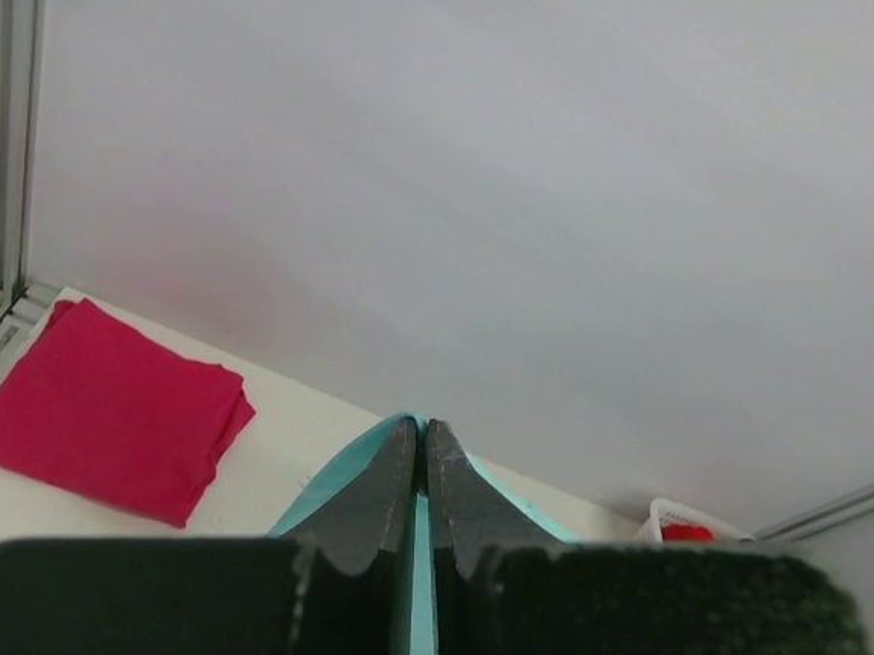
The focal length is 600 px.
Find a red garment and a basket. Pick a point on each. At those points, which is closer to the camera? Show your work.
Red garment: at (105, 416), depth ~ 63.9 cm
Basket: at (666, 512), depth ~ 93.5 cm
Comparison: 63.9 < 93.5
Answer: red garment
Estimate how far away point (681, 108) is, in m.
0.512
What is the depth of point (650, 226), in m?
0.599
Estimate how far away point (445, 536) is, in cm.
7.7
